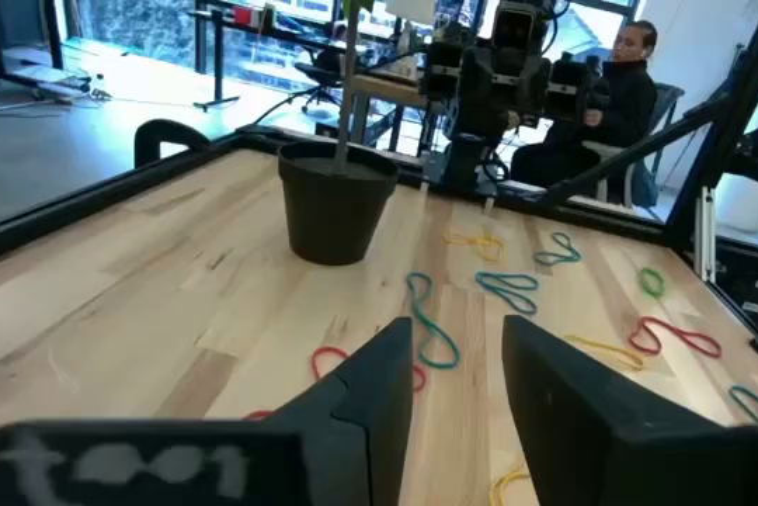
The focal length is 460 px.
How far must the jaws travel forward to reach the level of the plant pot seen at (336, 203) (metres)? Reply in plain English. 0.313 metres or so.
From the jaws, how far left or right is the plant pot (metres)? Reply in plain English. It's 0.090 metres to the left.
